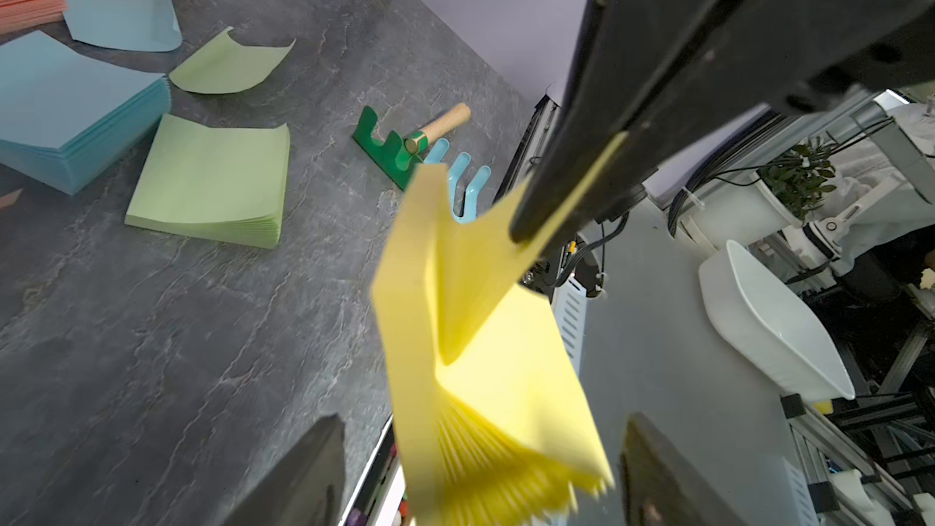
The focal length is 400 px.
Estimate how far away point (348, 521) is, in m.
0.21
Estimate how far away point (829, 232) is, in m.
0.95
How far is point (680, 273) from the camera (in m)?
0.60
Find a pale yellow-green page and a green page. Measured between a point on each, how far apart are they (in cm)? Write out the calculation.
Pale yellow-green page: pixel (215, 173), depth ≈ 24.9 cm
Green page: pixel (227, 66), depth ≈ 31.2 cm
Gap in the image plane ≈ 9.0 cm
Depth gap = 31.2 - 24.9 = 6.3 cm
Distance = sqrt(gap in the image plane^2 + depth gap^2) = sqrt(9.0^2 + 6.3^2) = 11.0 cm
